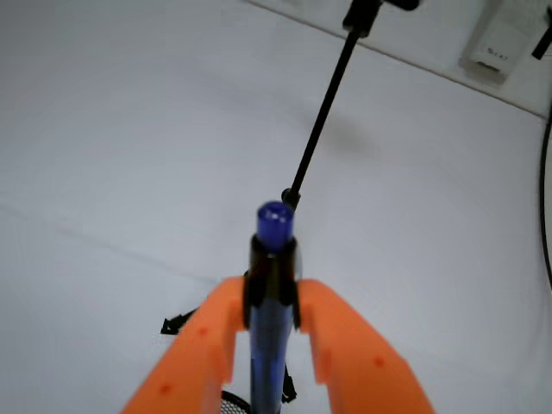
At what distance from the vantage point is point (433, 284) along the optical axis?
18.95 inches

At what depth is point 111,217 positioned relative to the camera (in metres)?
0.48

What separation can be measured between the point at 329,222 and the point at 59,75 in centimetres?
48.5

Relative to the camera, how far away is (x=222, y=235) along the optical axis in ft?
1.57

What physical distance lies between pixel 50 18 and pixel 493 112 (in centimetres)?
72.5

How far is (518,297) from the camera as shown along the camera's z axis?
479mm

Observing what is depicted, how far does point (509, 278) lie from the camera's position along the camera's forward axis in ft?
1.56

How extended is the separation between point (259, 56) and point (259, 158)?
16.4 cm

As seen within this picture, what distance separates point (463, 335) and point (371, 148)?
1.135 ft

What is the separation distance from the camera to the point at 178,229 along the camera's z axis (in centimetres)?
48.0

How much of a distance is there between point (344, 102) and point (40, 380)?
567 millimetres

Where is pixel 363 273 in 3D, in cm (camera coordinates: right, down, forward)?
(12.8, 10.1, 48.2)

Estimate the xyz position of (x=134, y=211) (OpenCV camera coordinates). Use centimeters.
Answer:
(-24.4, -0.1, 47.7)

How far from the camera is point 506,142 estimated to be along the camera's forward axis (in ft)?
1.54

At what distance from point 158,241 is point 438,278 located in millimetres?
461

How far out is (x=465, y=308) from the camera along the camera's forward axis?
0.48m

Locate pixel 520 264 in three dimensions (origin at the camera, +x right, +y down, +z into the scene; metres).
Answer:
(0.380, 0.085, 0.476)

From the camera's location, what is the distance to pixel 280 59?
47.3 cm
